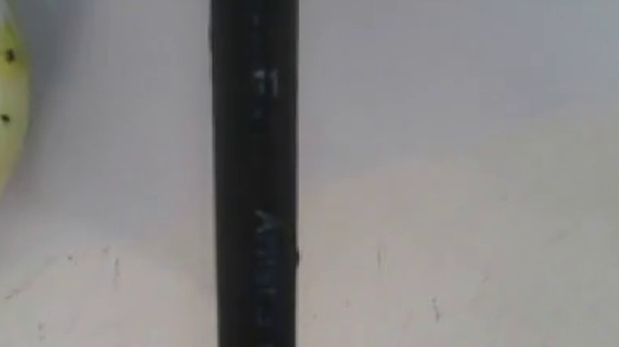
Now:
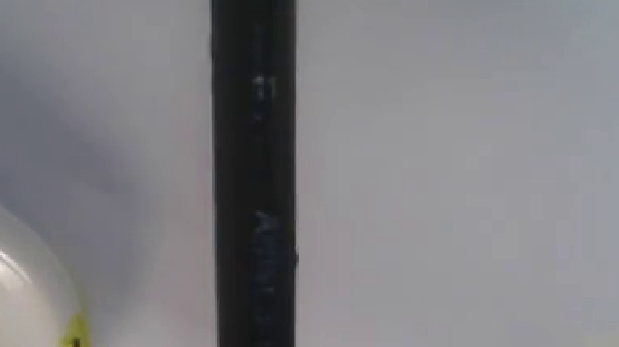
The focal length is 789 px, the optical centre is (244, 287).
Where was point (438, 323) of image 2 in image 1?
[434, 41]
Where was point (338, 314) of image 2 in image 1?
[317, 32]
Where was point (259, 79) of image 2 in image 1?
moved
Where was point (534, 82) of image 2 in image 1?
out of view
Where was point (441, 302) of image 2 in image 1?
[436, 15]
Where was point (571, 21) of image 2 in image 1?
out of view
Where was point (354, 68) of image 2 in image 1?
out of view
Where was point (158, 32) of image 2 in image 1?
out of view
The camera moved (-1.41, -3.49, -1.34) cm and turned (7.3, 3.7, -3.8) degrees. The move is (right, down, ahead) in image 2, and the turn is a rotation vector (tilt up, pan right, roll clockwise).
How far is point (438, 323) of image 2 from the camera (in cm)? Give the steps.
In image 1: (434, 41)
Lens distortion: small
Without the rotation = (434, 41) rotated by (-7.3, -3.7, 3.8) degrees = (388, 161)
Shift in y = 161 − 323 = -162 px
Pixels from centre = 161 − 287 = -126 px
Depth = (focal length × move down − pixels from centre × move ahead) / shift = (789 × (-3.49) − (-126) × (-1.34)) / (-162) = (-2753.61 − 168.84) / (-162) = -2922.45 / (-162) = 18.0 cm
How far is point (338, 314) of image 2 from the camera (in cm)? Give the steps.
In image 1: (317, 32)
Lens distortion: small
Without the rotation = (317, 32) rotated by (-7.3, -3.7, 3.8) degrees = (277, 143)
Shift in y = 143 − 314 = -171 px
Pixels from centre = 143 − 287 = -144 px
Depth = (focal length × move down − pixels from centre × move ahead) / shift = (789 × (-3.49) − (-144) × (-1.34)) / (-171) = (-2753.61 − 192.96) / (-171) = -2946.57 / (-171) = 17.2 cm
